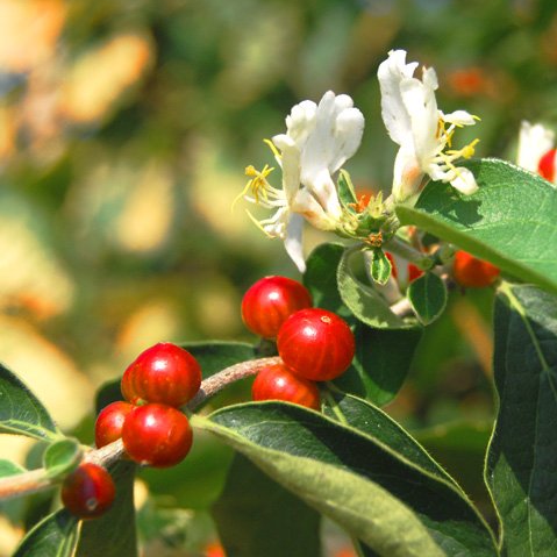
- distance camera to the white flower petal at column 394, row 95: 0.12 m
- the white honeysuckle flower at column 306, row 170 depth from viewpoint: 0.12 m
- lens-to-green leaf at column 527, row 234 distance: 0.11 m
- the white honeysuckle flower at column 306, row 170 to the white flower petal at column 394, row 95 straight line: 0.01 m
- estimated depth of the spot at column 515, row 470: 0.12 m
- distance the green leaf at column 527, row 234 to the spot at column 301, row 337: 0.02 m
